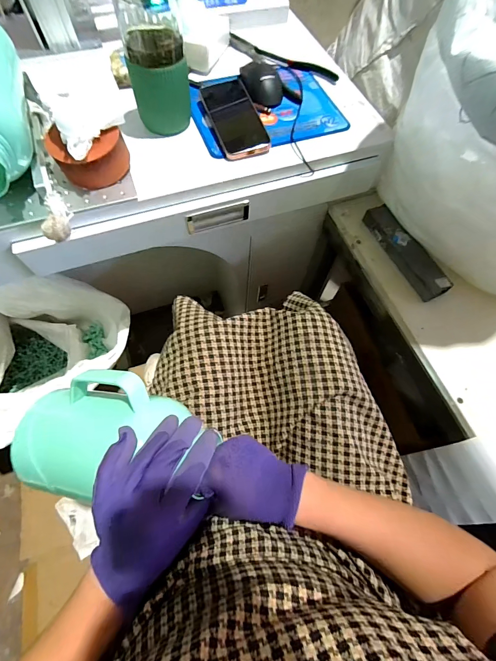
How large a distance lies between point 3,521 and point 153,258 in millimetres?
765

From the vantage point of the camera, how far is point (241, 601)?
25.3 centimetres

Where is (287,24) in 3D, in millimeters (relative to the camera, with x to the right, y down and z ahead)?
(82, -643, 650)

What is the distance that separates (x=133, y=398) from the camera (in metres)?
0.33

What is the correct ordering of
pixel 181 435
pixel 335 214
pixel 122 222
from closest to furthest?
pixel 181 435, pixel 122 222, pixel 335 214

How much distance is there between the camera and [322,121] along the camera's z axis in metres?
0.54

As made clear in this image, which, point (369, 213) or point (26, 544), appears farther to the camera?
point (26, 544)

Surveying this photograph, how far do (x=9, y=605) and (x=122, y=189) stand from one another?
3.006 ft

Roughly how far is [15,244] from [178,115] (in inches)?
12.40

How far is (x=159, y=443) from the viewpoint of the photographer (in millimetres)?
299

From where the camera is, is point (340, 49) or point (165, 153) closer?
point (165, 153)

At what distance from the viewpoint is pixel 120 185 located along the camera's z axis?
458 mm

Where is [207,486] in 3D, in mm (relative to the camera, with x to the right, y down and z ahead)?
(-41, 160, 319)

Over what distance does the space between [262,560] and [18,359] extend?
0.99 meters

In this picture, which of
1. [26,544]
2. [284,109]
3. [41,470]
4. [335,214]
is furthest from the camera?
[26,544]

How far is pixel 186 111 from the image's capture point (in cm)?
50.1

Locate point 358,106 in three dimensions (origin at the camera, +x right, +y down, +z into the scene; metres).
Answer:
(0.201, -0.410, 0.567)

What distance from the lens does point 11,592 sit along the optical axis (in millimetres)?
696

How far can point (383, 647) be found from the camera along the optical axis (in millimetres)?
204

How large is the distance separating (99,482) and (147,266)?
77.6 centimetres

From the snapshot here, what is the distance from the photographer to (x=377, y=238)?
58.3 cm

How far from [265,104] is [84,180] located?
1.116 ft

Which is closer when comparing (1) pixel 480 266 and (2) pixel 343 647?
(2) pixel 343 647
